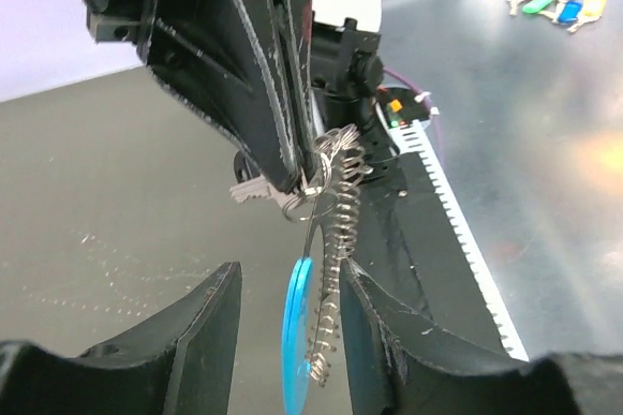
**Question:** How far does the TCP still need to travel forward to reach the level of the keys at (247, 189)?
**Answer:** ~4.8cm

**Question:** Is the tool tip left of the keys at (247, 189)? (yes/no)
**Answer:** no

